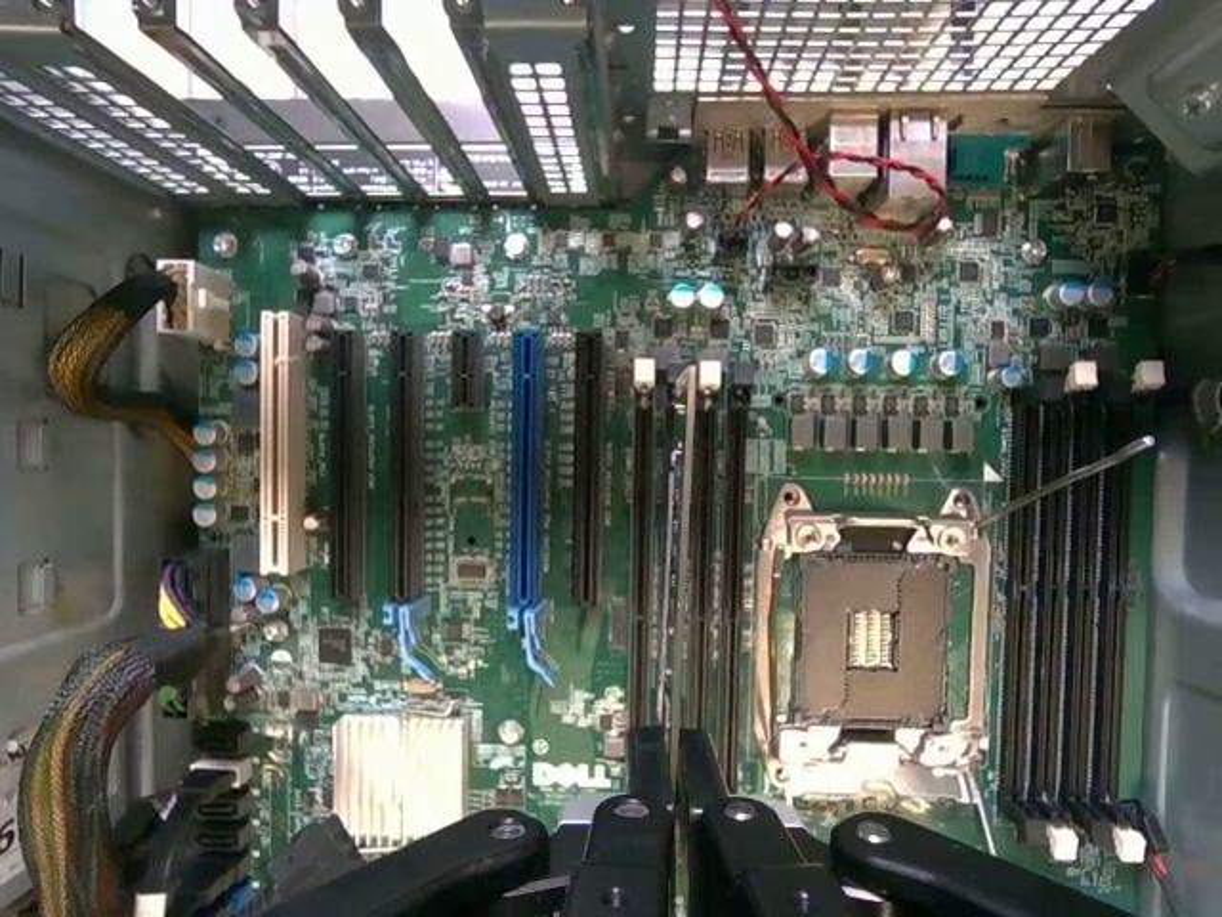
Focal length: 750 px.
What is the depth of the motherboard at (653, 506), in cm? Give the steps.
Actual size: about 31.9 cm
Edge pixels: (195, 490), (1151, 525)
Apparent size = sqrt((1151 - 195)^2 + (525 - 490)^2) = 957 px
Distance = focal length * actual size / apparent size = 750 * 31.9 / 957 = 25.0 cm
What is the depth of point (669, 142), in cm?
23.7
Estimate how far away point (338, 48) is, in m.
0.155
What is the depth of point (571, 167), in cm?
21.7
